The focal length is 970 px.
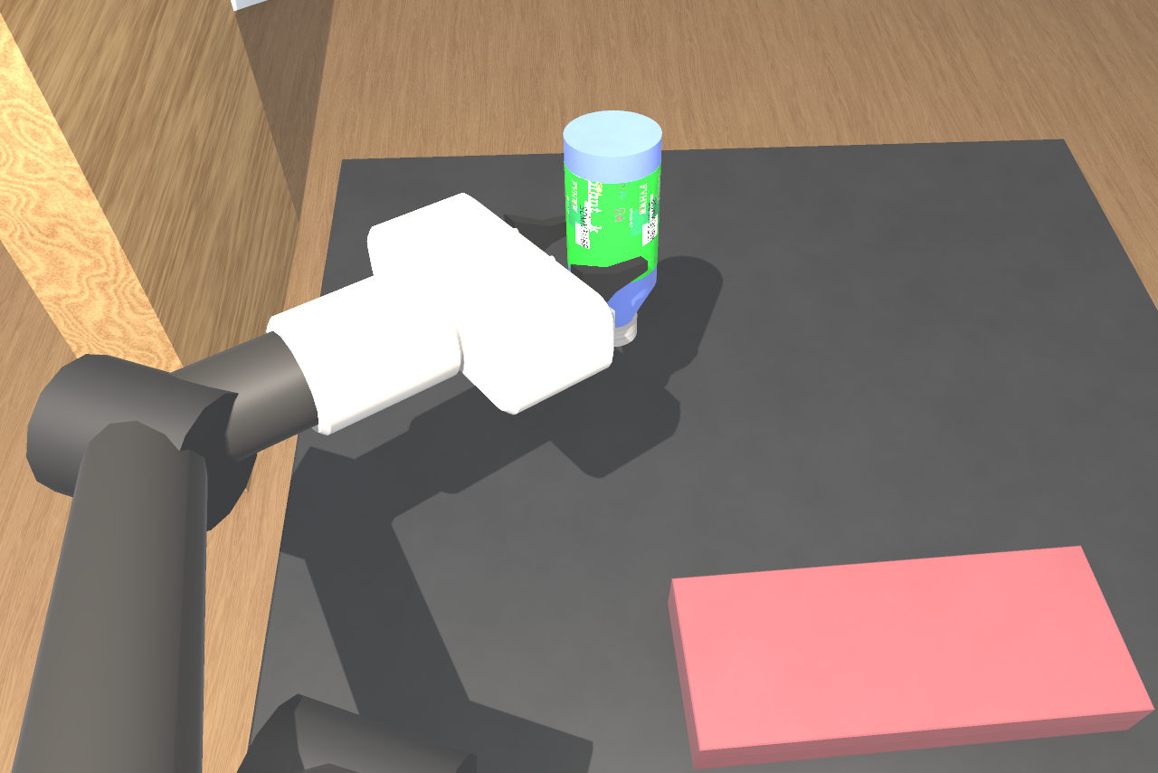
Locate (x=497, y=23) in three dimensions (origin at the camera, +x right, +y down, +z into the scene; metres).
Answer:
(-0.195, -0.865, 2.310)

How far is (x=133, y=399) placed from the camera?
41.0 centimetres

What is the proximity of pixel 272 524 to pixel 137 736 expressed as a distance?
1.272 metres

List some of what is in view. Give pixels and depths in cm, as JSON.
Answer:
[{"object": "bottle", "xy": [614, 202], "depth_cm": 50.4}]

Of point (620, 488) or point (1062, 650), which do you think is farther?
point (620, 488)

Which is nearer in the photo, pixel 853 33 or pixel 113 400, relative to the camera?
pixel 113 400

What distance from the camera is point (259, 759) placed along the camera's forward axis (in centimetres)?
33.6

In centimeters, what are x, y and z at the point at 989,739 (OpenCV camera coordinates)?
(23.4, 20.1, 55.2)

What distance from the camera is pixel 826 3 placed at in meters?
2.364

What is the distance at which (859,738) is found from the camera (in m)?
0.528

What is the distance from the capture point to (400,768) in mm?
337

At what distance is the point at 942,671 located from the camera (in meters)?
0.547

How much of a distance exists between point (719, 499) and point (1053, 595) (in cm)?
20.9

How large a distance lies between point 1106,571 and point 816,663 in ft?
0.728

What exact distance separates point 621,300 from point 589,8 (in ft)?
6.560

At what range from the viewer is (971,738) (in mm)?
547

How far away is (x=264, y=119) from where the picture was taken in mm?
1676

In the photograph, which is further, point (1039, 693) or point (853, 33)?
point (853, 33)
